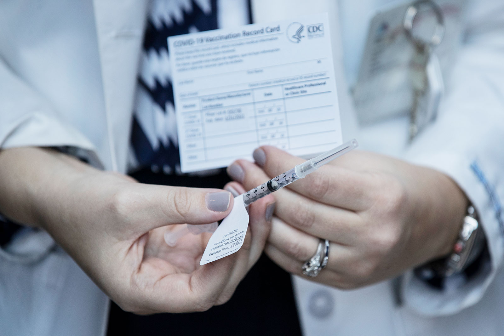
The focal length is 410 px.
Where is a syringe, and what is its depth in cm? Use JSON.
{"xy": [268, 187], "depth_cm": 21.5}
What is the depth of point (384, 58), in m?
0.316
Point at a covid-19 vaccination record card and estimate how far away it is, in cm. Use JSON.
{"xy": [254, 90], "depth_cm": 23.5}
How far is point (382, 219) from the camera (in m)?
0.240
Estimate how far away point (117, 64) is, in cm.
27.4
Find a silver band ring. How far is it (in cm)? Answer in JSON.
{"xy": [317, 259], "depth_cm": 24.9}
